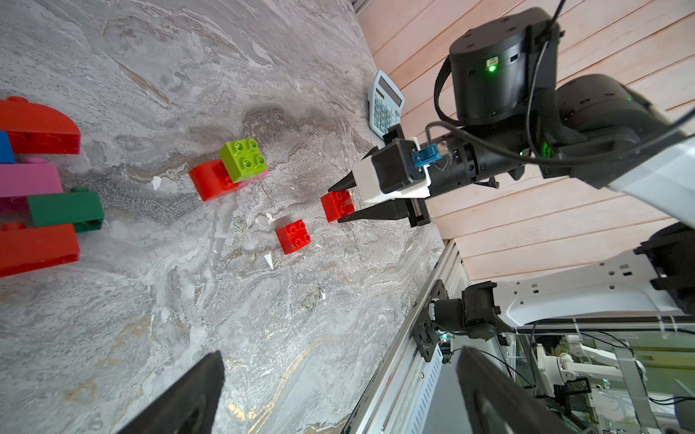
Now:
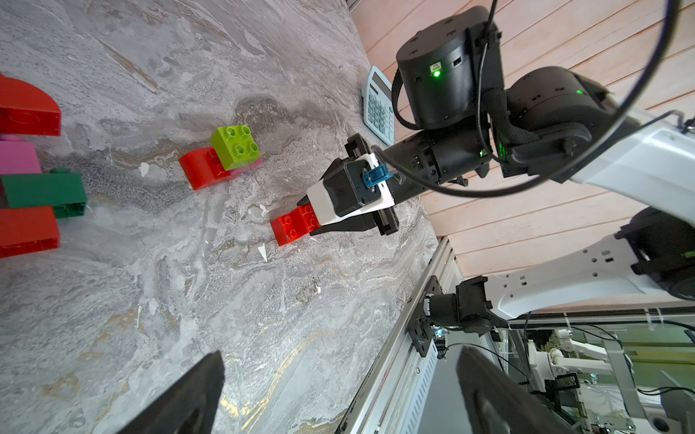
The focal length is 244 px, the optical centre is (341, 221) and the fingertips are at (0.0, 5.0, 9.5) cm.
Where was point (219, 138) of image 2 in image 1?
[227, 152]
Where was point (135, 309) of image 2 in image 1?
[148, 318]
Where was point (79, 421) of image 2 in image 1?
[97, 424]
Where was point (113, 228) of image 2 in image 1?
[128, 240]
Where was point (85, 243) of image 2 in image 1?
[103, 255]
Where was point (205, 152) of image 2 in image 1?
[214, 165]
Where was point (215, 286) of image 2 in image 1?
[223, 295]
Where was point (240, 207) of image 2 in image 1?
[248, 217]
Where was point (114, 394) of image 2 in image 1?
[129, 399]
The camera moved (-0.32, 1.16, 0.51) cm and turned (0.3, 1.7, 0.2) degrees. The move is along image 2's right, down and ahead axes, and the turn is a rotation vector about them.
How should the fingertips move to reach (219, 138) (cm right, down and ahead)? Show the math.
Same point in image 1: (227, 152)
Lens distortion: small, but non-square pixels can throw off triangulation
Depth ~ 21.8 cm
Right of the camera ~ -10.9 cm
Down from the camera ~ -7.0 cm
From the fingertips = (right, down, depth) - fingertips = (-10.9, -7.0, 21.8) - (0.0, 5.0, 9.5) = (-10.9, -12.0, 12.3) cm
Would the fingertips close on that exact spot? no
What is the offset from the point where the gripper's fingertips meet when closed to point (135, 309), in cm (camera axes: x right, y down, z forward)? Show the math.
Same point in image 1: (148, 318)
Lens distortion: small, but non-square pixels can throw off triangulation
Depth ~ 18.6 cm
Right of the camera ~ -15.7 cm
Down from the camera ~ 6.2 cm
From the fingertips = (right, down, depth) - fingertips = (-15.7, 6.2, 18.6) - (0.0, 5.0, 9.5) = (-15.7, 1.2, 9.1) cm
Would the fingertips close on that exact spot? no
